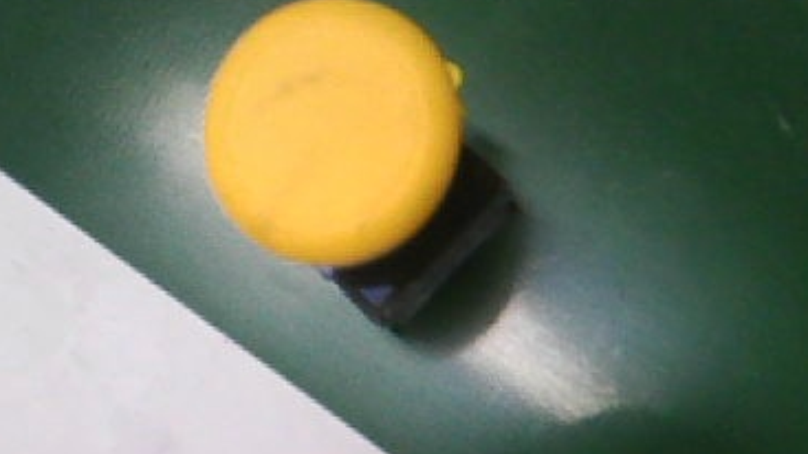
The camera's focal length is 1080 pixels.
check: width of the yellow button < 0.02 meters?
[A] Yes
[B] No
B
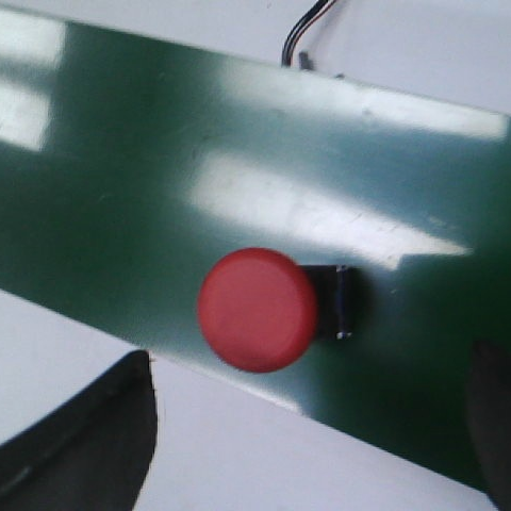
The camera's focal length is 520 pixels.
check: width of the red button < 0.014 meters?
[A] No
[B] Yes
A
